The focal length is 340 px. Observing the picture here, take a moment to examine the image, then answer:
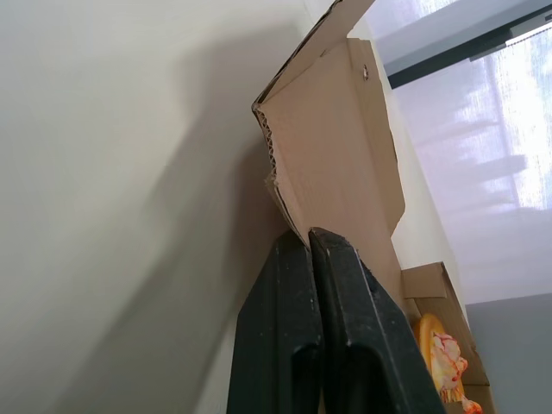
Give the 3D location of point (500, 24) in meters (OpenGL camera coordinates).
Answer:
(0.490, 0.398, -0.733)

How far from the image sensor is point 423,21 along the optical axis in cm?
75.2

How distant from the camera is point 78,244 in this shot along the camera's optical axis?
0.071 metres

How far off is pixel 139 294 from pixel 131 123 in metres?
0.044

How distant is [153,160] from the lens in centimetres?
9.1

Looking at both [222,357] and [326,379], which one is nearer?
[326,379]

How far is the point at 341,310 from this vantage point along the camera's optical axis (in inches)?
2.39

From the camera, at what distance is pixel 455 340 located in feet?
0.943

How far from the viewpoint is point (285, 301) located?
2.49 inches

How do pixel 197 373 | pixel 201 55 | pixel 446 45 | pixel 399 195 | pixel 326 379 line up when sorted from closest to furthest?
pixel 326 379
pixel 197 373
pixel 201 55
pixel 399 195
pixel 446 45

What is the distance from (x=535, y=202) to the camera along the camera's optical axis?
34.48 inches

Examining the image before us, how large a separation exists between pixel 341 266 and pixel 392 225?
22.6 centimetres

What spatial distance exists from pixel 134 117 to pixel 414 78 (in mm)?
856

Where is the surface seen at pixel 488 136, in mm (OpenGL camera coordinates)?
(529, 175, -837)

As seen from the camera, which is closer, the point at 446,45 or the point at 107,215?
the point at 107,215

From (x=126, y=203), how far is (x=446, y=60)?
888 mm

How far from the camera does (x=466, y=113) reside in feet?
2.703

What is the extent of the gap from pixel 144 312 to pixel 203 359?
0.021 metres

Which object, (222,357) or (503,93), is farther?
(503,93)

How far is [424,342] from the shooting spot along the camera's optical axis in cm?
25.8

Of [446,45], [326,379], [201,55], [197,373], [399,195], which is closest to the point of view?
[326,379]

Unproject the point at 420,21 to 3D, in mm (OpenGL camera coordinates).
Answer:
(323, 414, -752)

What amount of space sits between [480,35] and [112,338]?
93.1 cm
